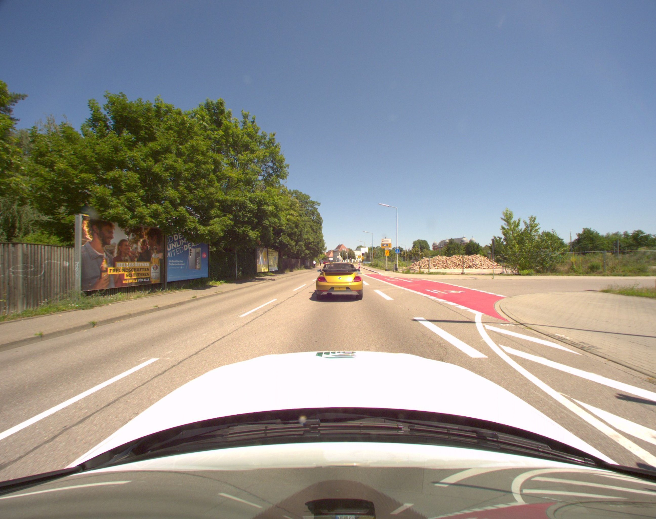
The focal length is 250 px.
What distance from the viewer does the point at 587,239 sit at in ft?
239

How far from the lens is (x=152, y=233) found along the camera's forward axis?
37.1ft

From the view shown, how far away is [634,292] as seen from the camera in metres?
10.2

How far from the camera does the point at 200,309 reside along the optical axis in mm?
8830

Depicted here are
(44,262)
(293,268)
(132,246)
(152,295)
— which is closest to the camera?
(44,262)

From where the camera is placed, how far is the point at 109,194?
874 cm

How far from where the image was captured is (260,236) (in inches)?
662

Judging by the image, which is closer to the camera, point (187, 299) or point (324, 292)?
point (324, 292)

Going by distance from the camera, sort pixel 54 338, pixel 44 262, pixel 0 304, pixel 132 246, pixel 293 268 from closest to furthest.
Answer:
1. pixel 54 338
2. pixel 0 304
3. pixel 44 262
4. pixel 132 246
5. pixel 293 268

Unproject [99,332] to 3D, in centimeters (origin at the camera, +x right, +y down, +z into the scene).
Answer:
(-572, 180, 604)

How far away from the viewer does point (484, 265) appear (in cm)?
3955

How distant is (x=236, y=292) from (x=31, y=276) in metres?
7.44

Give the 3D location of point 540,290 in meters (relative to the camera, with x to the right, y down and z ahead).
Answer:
(10.53, 1.60, 12.39)

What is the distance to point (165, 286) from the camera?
39.5 feet

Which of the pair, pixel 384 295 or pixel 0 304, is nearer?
pixel 0 304

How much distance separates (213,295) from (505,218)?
26.5 m

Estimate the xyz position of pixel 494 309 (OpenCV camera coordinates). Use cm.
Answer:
(506, 159, 765)

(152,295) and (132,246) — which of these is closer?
(132,246)

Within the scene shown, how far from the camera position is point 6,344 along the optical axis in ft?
15.6

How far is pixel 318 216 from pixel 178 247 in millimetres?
36317

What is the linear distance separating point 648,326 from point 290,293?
11.3 metres

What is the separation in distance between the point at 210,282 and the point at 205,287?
1100mm

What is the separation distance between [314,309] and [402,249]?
25.3 meters
